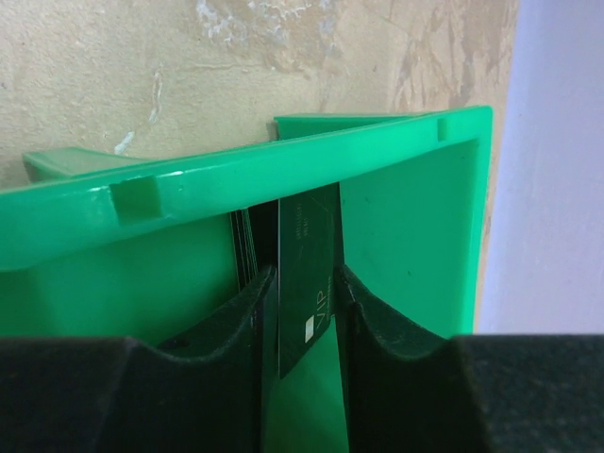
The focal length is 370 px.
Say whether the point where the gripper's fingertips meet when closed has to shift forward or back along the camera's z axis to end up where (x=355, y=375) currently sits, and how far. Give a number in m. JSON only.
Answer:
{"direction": "back", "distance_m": 0.065}

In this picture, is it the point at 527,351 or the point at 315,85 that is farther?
the point at 315,85

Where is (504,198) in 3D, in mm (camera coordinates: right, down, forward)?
(196, -33, 368)

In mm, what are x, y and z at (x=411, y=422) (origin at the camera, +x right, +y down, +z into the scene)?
(14, 27, 52)

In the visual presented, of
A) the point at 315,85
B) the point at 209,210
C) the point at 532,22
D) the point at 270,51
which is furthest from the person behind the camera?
the point at 532,22

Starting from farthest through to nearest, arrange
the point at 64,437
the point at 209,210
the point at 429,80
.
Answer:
the point at 429,80, the point at 209,210, the point at 64,437

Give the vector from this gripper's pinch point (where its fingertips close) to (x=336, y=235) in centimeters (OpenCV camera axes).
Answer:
(1.5, -1.4, 3.5)

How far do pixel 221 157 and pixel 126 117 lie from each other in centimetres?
8.0

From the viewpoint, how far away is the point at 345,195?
181mm

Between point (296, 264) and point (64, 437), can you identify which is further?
point (296, 264)

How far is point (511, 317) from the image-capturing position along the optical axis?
0.389 meters

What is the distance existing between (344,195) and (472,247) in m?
0.064

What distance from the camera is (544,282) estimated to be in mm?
361

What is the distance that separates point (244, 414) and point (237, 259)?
0.091 m

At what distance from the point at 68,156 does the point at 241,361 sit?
0.076 m

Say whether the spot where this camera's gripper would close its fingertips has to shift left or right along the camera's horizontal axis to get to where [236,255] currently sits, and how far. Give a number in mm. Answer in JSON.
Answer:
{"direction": "left", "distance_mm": 30}

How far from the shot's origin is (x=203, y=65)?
0.138 m

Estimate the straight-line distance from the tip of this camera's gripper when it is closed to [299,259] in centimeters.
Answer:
1.4

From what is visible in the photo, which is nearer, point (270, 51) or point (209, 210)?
point (209, 210)

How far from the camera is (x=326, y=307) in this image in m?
0.190

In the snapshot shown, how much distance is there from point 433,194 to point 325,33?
0.093 meters

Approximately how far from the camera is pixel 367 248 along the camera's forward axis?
0.182 metres

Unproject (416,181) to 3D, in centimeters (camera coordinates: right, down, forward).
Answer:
(4.4, -2.0, 15.2)

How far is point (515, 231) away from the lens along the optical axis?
1.214 feet

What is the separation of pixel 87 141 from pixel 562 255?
387 mm

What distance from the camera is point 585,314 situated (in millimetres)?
338

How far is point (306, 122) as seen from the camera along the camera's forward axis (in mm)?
147
